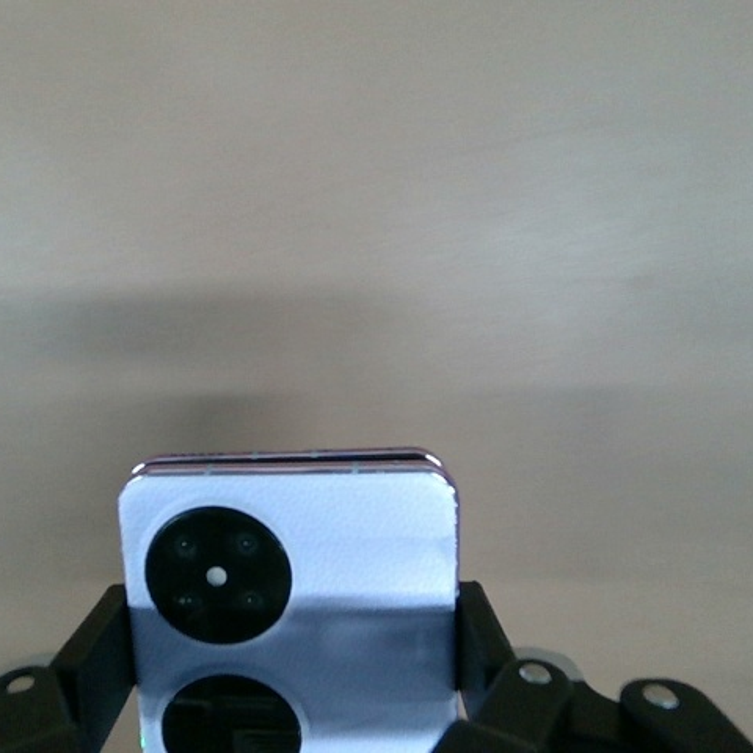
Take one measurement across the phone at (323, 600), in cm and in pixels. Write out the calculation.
Actual size ≈ 7.0 cm
Endpoints: (129, 600), (455, 600)
Size in pixels = 455 − 129 = 326 px
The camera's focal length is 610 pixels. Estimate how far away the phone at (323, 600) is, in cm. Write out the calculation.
Distance from the camera = focal length × actual size ÷ size in pixels = 610 × 7.0 ÷ 326 = 13.1 cm
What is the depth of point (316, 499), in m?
0.126
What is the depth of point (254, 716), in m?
0.134
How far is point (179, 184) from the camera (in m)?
0.269
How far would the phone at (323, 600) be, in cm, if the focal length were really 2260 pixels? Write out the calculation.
Distance from the camera = focal length × actual size ÷ size in pixels = 2260 × 7.0 ÷ 326 = 48.5 cm
